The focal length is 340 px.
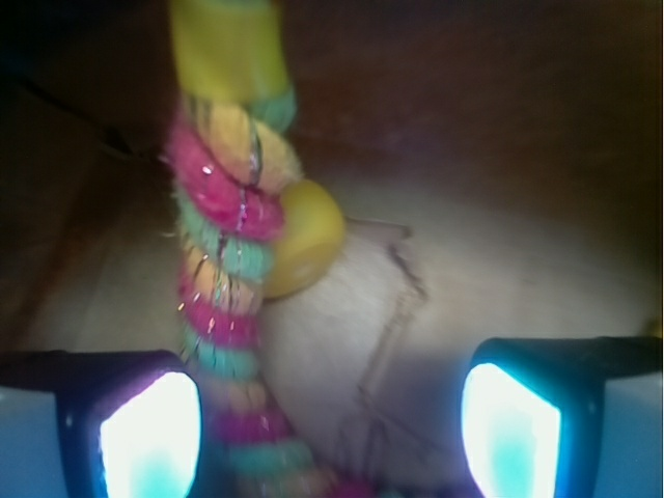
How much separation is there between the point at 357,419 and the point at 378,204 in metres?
0.065

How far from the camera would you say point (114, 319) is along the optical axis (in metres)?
0.105

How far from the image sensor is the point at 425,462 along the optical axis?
0.091 metres

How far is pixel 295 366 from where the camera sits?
10.1 centimetres

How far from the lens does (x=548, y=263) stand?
105 mm

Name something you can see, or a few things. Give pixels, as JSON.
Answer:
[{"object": "multicolored rope", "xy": [229, 312]}]

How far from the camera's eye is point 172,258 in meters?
0.109

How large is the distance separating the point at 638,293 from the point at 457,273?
0.062m

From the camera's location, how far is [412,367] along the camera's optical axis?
0.325 ft

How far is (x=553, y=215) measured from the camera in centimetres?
10.8

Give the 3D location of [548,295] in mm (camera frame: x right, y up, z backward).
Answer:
(73, -13, -103)

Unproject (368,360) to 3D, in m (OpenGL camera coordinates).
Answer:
(0.016, -0.031, -0.100)

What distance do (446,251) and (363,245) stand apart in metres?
0.026

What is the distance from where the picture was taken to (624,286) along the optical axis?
0.102 meters
